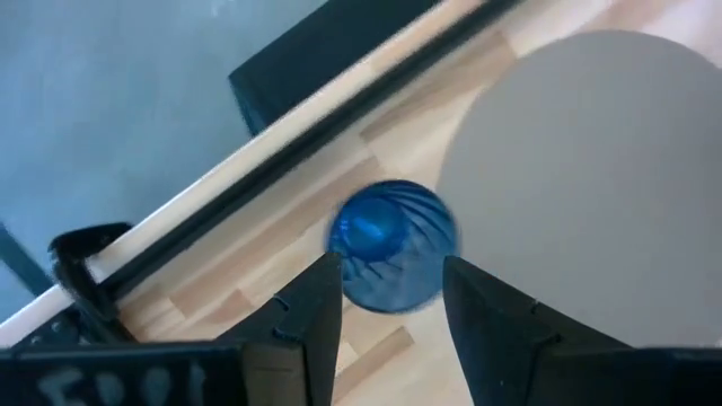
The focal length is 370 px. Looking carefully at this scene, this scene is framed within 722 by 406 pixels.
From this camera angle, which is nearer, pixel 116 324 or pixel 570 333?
pixel 570 333

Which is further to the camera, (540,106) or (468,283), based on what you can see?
(540,106)

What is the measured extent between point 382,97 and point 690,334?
1.374ft

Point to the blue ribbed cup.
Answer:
[392, 245]

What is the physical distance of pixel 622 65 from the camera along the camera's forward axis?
1.195ft

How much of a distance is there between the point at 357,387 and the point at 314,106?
27.5 cm

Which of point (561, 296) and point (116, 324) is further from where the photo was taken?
point (561, 296)

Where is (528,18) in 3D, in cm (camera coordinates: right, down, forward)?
(16.0, -18.3, 35.2)

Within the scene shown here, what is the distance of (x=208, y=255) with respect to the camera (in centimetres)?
33.8

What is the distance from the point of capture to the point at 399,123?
0.347m

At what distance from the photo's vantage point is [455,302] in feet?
0.315

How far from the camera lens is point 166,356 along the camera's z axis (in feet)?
0.115

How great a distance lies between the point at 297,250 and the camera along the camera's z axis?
0.346 metres

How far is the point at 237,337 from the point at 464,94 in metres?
0.338

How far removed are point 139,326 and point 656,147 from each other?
0.541 meters

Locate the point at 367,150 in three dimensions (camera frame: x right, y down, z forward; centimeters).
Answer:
(0.3, -5.3, 34.6)

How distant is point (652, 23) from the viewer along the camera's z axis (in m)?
0.365

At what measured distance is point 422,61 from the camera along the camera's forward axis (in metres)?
0.337
